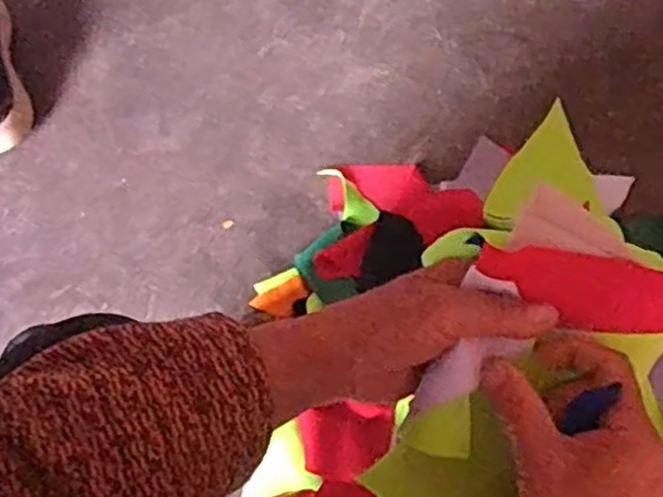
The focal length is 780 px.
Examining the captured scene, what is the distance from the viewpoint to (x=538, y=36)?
934mm

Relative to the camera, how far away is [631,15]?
37.17 inches

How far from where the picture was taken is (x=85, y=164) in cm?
91.4

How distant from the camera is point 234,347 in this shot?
0.376 m

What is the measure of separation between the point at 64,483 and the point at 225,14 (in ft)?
2.379

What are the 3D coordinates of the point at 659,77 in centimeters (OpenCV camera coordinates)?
(39.4, -20.6, 93.3)

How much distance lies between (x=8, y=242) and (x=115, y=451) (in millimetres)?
601

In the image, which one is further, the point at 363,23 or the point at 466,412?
the point at 363,23

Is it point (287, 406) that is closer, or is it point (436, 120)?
point (287, 406)

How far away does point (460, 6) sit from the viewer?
93.9 cm

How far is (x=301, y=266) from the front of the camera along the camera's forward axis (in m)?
0.858

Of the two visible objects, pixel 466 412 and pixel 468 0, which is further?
pixel 468 0

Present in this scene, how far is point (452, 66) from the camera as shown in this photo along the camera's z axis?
3.040 ft

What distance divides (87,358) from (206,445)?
0.070 m

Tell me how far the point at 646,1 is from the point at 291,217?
0.508 m

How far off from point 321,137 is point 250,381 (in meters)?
0.569

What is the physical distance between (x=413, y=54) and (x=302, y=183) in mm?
208

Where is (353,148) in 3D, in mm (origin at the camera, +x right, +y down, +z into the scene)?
(25, -117, 911)

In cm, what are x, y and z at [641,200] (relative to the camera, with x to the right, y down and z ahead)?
(35.9, -5.6, 90.0)

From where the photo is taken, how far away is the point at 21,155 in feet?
2.958

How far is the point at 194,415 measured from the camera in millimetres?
364
